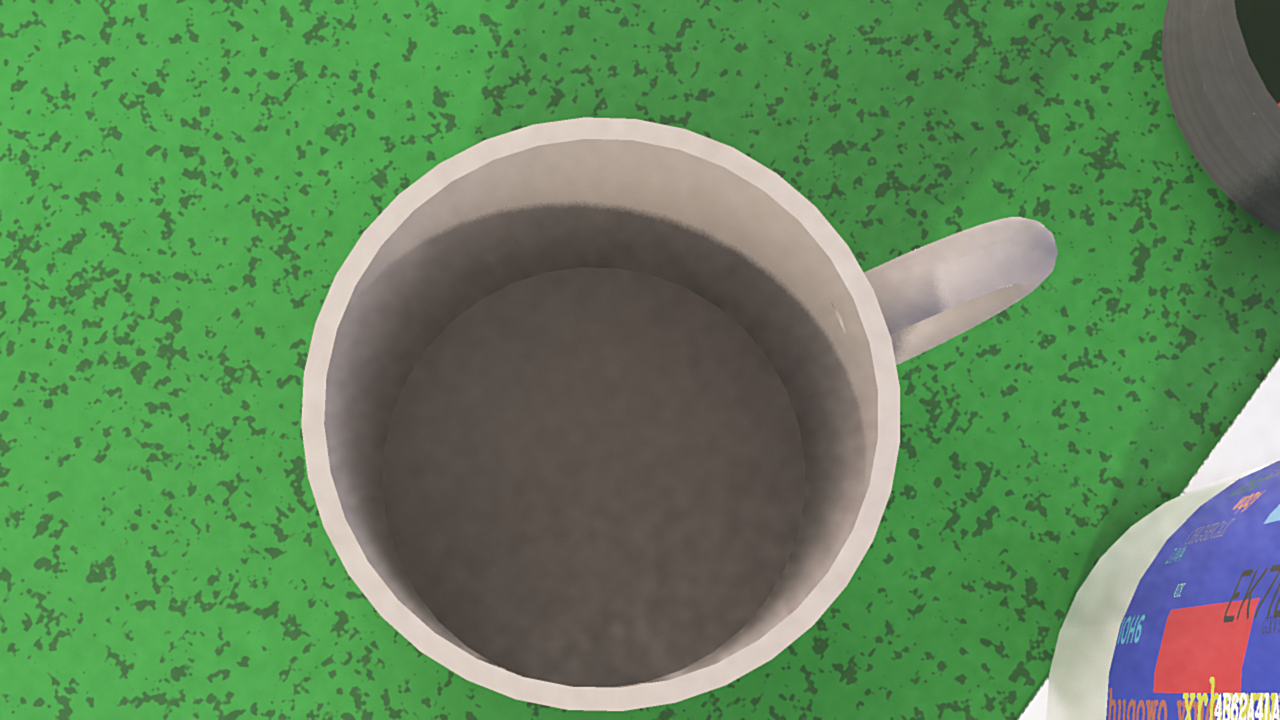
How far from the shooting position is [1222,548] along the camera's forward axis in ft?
0.923

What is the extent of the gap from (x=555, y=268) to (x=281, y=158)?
5.4 cm

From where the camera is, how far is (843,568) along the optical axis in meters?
0.267

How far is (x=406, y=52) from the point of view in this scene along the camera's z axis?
0.368 metres

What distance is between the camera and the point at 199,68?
36.6cm

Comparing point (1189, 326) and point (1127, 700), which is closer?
point (1127, 700)

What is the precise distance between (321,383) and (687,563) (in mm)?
102

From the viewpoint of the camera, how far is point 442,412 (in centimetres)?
35.4

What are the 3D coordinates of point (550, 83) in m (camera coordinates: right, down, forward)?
(-0.016, -0.050, 0.368)

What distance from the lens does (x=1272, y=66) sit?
324 millimetres

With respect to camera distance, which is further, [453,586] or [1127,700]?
[453,586]

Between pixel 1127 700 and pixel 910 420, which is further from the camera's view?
pixel 910 420

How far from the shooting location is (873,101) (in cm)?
37.0

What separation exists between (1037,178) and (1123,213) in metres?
0.017

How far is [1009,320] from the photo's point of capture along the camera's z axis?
364mm

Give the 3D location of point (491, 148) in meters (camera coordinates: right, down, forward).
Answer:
(-0.020, -0.029, 0.274)

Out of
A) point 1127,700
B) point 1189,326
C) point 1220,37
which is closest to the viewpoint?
point 1127,700

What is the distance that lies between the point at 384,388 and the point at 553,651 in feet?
0.181

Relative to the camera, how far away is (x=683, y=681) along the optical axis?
0.264 metres

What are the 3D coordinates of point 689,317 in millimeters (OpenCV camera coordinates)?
(9, -8, 358)

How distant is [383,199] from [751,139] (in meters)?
0.068

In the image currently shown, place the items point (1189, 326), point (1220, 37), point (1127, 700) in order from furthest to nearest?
point (1189, 326), point (1220, 37), point (1127, 700)

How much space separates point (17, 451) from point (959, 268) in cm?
17.2
